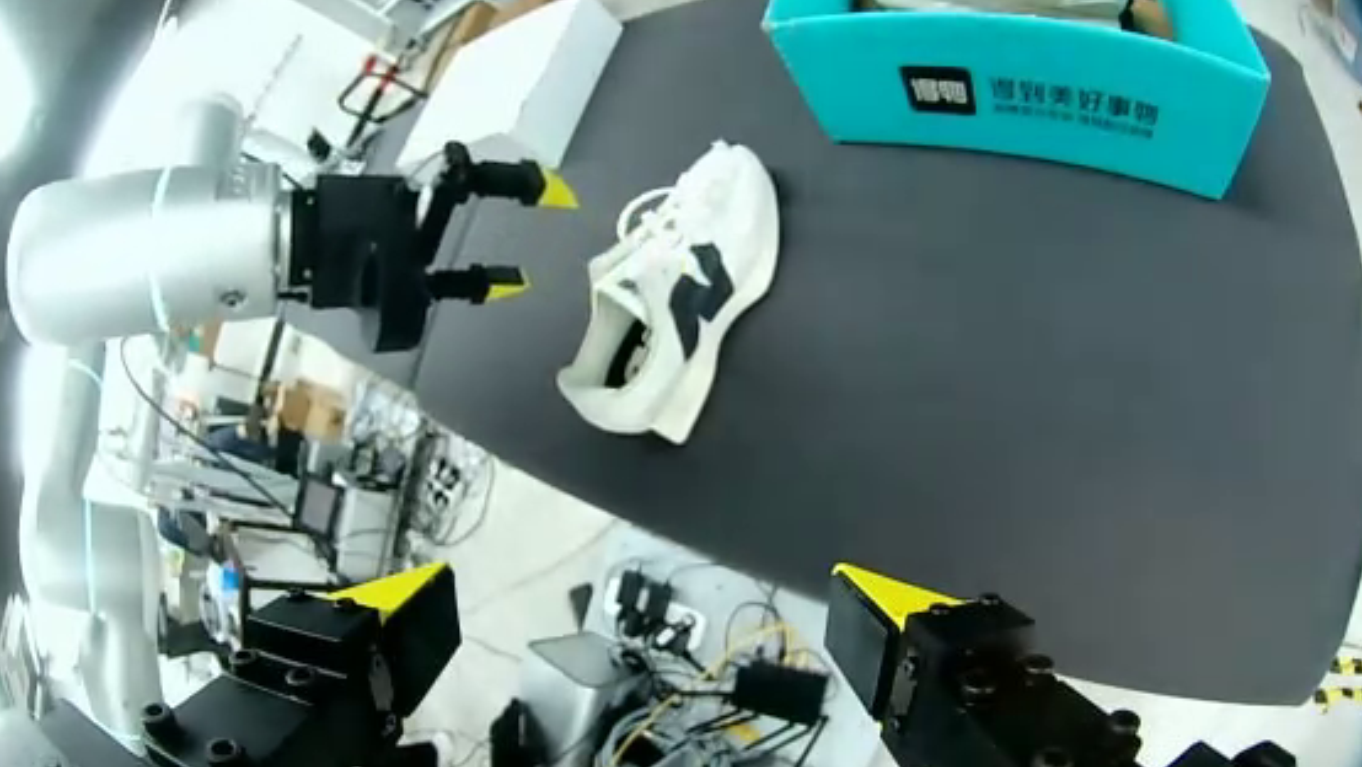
1. Turned a quarter turn clockwise, would the teal shoebox at 950,99 sit above the shoe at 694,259 in the picture?
no
2. In the camera image, which way does the gripper travel when it goes straight from the teal shoebox at 950,99 over to the shoe: right or left?
left
3. If you read the image row by row starting at the bottom edge, which of the white shoebox at 512,94 or the shoe comes up first?
the shoe
4. Moving straight from the camera at a steady speed, which of the white shoebox at 512,94 or the shoe would be reached sooner?
the shoe
5. If depth is the z coordinate along the optical axis, pointing away from the lens, is the depth of the shoe lower than that of the white shoebox at 512,94?
yes
